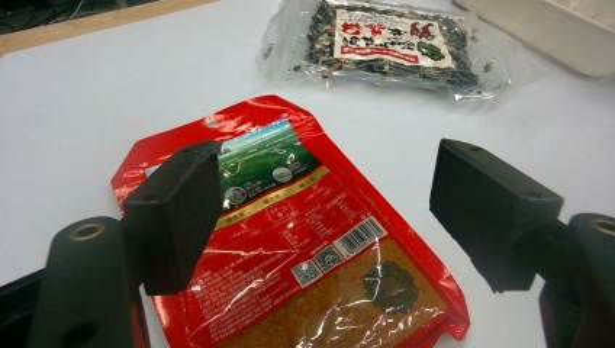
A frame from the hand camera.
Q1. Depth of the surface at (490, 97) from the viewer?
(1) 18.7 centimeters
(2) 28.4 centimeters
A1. 2

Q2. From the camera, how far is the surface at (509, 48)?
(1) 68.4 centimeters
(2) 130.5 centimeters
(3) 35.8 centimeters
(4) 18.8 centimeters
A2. 3

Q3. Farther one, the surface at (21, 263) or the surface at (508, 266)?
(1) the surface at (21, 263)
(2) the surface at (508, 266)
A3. 1

